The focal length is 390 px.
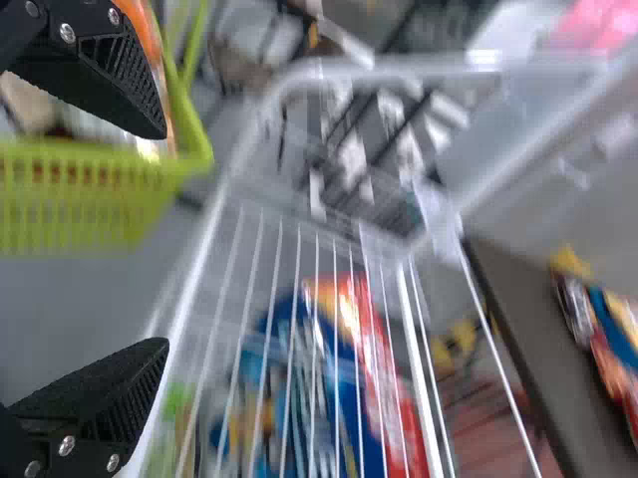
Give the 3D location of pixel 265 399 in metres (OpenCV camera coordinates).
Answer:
(-0.063, 0.178, 0.425)

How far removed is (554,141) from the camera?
1692 millimetres

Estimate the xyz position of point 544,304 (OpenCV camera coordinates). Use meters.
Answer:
(0.659, 0.202, 1.161)

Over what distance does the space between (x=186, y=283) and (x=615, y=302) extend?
1308mm

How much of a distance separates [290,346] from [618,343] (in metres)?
1.126

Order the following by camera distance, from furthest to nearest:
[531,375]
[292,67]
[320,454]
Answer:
[292,67], [531,375], [320,454]

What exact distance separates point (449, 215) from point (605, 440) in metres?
0.755

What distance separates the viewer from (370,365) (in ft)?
1.354

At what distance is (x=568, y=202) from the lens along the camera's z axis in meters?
1.405

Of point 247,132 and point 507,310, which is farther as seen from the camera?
point 507,310

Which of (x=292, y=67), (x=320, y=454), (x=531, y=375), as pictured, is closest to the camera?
(x=320, y=454)

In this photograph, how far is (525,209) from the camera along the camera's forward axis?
4.791ft

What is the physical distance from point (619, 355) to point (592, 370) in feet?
0.505

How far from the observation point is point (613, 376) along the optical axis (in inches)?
38.51

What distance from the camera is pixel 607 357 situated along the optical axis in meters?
1.048

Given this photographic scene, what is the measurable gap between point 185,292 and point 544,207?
4.755ft

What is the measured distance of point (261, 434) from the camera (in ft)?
1.312

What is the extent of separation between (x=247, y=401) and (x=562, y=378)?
83.8cm

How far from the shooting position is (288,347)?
0.436 metres

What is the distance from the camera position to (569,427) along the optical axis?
0.815 m

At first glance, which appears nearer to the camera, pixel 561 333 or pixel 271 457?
pixel 271 457

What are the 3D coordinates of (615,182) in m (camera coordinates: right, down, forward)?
(0.993, -0.184, 1.323)

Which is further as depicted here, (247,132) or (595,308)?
(595,308)
